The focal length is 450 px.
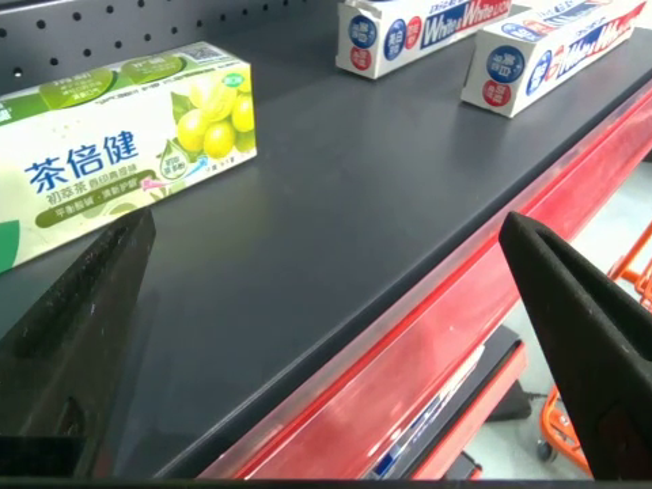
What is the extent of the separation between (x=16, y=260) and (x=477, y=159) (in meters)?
0.231

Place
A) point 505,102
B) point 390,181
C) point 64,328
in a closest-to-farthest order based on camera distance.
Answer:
point 64,328 < point 390,181 < point 505,102

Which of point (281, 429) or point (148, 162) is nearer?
point (281, 429)

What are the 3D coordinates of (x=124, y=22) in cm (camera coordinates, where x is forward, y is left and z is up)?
(34.6, 16.3, 18.0)

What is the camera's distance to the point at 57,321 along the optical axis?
81 mm

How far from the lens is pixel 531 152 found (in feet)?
0.813

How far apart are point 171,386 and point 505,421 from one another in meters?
1.146

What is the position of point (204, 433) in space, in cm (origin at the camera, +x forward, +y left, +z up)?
(13.0, 3.7, -5.7)

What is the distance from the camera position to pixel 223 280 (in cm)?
17.9

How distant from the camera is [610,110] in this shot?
0.971 feet

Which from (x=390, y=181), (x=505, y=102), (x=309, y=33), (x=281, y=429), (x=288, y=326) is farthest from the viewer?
(x=309, y=33)

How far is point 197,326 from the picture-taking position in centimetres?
16.1

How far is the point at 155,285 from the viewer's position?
0.583 ft

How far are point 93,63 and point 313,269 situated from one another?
0.288m

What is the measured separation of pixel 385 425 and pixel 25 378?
0.124 meters

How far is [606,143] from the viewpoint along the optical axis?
270mm

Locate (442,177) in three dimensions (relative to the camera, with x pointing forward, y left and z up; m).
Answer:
(0.232, -0.059, 0.034)

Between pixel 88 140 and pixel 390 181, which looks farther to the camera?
pixel 390 181

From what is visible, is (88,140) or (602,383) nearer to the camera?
(602,383)

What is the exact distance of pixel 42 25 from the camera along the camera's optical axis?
30.8 centimetres

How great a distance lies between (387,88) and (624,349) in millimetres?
266

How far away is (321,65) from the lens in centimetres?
35.4

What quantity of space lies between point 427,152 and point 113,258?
19.2 centimetres
